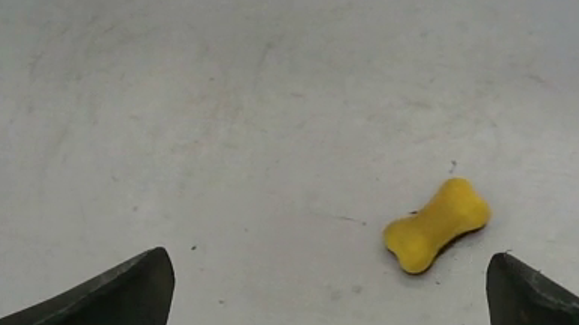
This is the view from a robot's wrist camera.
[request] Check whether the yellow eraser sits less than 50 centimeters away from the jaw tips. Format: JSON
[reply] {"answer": true}
